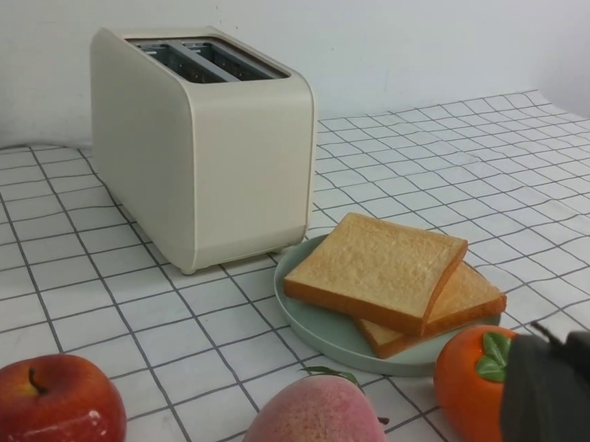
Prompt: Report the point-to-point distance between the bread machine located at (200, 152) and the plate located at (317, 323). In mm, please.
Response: 161

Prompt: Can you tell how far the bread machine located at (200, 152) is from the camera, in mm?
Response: 468

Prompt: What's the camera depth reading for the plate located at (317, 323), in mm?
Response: 488

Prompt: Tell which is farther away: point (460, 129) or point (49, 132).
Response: point (460, 129)

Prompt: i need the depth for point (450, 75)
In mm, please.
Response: 1085

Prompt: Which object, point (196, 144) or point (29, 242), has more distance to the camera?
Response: point (29, 242)

